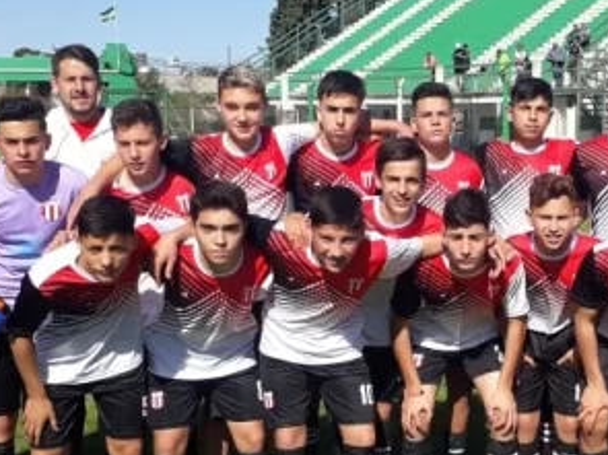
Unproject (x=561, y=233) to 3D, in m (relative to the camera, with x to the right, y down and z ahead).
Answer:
(1.21, 0.03, 4.52)

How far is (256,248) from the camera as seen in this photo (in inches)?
177

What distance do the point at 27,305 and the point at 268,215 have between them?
4.31 ft

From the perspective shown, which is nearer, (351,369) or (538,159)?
(351,369)

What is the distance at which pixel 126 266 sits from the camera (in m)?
4.32

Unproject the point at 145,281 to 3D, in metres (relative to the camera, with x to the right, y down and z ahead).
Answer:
(-0.68, 0.24, 4.48)

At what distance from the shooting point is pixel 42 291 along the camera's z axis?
4.27 m

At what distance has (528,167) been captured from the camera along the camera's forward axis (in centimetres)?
535

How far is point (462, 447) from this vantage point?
17.3ft

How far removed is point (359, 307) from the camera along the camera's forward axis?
15.1 ft

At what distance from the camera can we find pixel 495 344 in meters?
4.86

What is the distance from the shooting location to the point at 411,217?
4.60 m

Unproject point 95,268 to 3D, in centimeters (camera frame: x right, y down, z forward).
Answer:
(-83, 17, 420)

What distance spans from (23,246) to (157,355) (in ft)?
2.59

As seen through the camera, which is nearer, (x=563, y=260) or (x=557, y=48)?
(x=563, y=260)

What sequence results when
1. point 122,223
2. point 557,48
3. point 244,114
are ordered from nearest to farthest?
1. point 122,223
2. point 244,114
3. point 557,48

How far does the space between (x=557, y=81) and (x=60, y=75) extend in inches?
975

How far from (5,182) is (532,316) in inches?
101

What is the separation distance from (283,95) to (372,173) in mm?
29390

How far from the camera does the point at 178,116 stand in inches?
1253

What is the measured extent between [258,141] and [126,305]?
112 centimetres

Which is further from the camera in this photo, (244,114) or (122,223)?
(244,114)

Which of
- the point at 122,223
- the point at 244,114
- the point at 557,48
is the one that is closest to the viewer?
the point at 122,223
